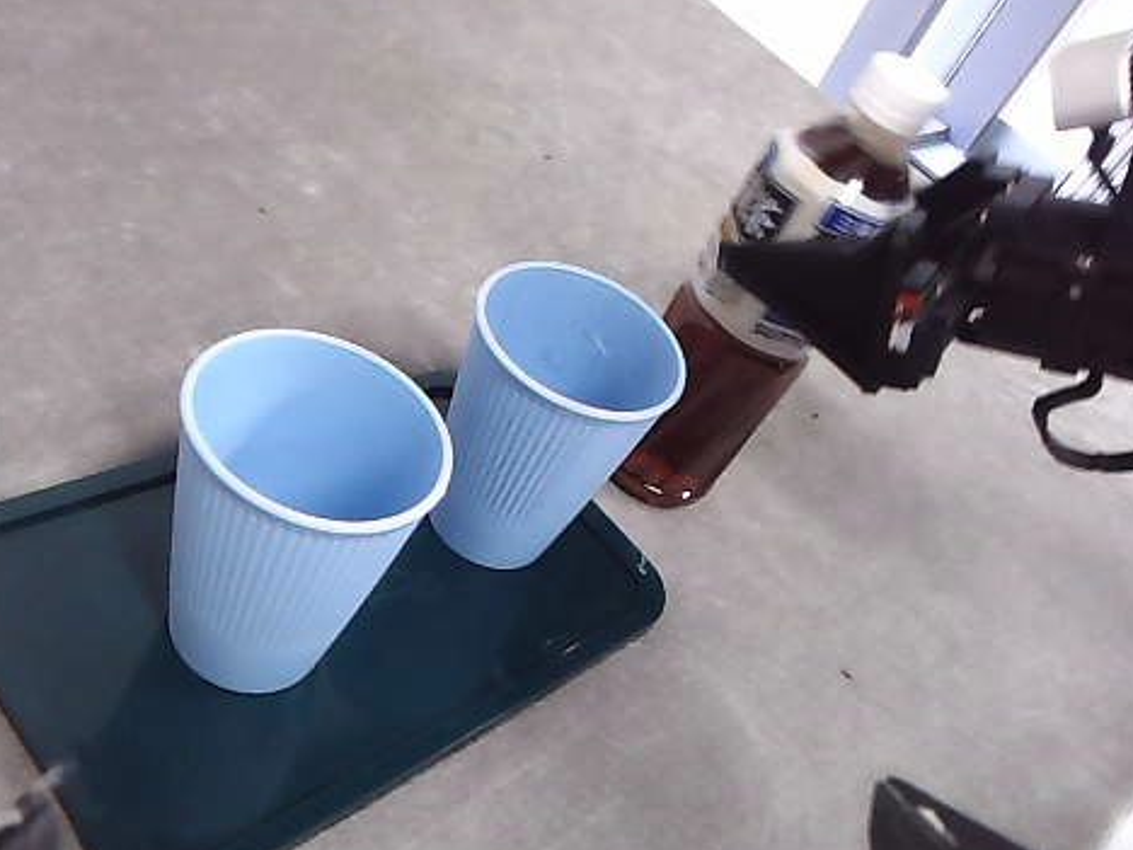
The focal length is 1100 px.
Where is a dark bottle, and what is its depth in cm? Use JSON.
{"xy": [829, 177], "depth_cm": 40.6}
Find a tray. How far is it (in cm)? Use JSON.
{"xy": [194, 780], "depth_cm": 36.3}
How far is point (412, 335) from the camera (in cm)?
55.8
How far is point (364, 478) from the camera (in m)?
0.375
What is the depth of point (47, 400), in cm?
44.9
